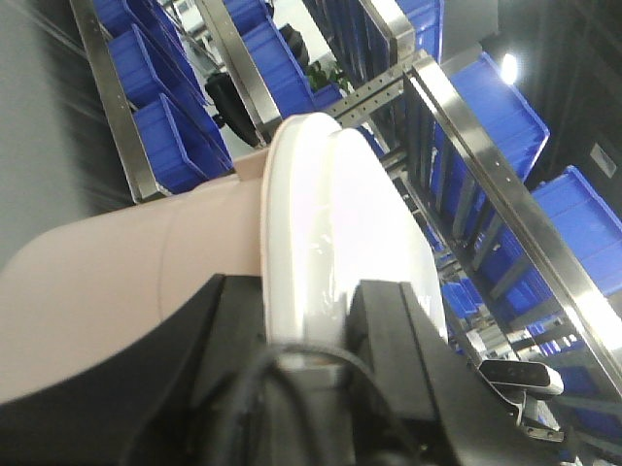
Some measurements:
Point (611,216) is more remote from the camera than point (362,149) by 46 in.
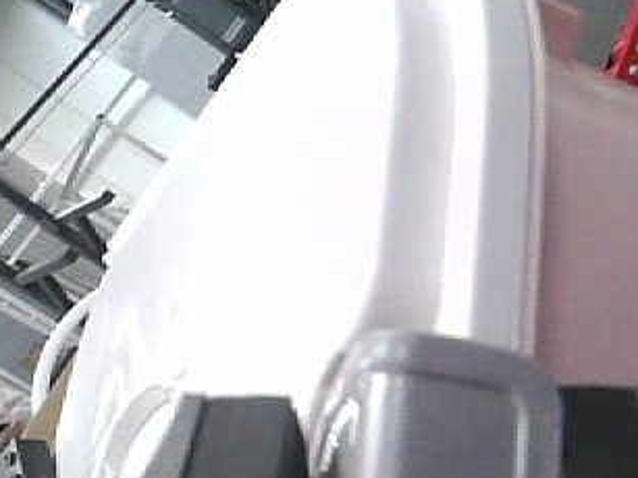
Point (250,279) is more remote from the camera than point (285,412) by 3 in.
